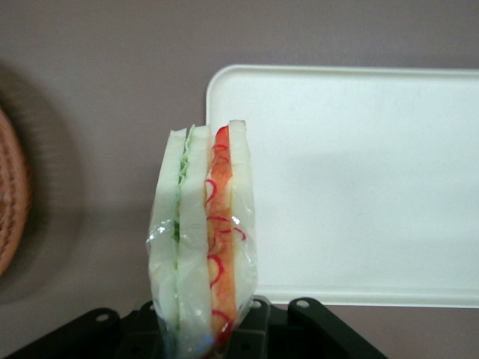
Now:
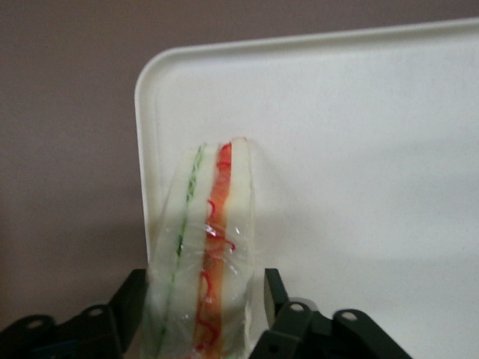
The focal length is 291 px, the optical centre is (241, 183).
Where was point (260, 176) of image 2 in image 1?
[283, 153]
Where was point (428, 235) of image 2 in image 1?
[382, 199]
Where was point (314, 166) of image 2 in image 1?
[318, 150]
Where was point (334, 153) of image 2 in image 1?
[331, 143]
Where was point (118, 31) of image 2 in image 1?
[196, 47]
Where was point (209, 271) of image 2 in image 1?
moved
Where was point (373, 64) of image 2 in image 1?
[361, 89]
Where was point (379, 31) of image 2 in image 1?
[367, 69]
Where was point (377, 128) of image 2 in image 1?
[359, 129]
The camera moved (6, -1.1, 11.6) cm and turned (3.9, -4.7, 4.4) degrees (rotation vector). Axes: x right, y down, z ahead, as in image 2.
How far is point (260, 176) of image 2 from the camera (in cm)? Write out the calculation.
Match in image 1: (283, 153)
Lens distortion: small
With the camera's turn undone = (283, 153) rotated by (-3.9, 4.7, -4.4) degrees = (306, 169)
Shift in x = 306 - 260 = 46 px
Pixels from centre = 306 - 241 = 65 px
Depth = (focal length * move right - pixels from centre * move ahead) / shift = (291 * 6 - 65 * 11.6) / 46 = (1746 - 754) / 46 = 992 / 46 = 21.6 cm
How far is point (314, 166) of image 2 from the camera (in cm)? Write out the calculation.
Match in image 1: (318, 150)
Lens distortion: small
With the camera's turn undone = (318, 150) rotated by (-3.9, 4.7, -4.4) degrees = (342, 163)
Shift in x = 342 - 314 = 28 px
Pixels from centre = 342 - 241 = 101 px
Depth = (focal length * move right - pixels from centre * move ahead) / shift = (291 * 6 - 101 * 11.6) / 28 = (1746 - 1171.6) / 28 = 574.4 / 28 = 20.5 cm
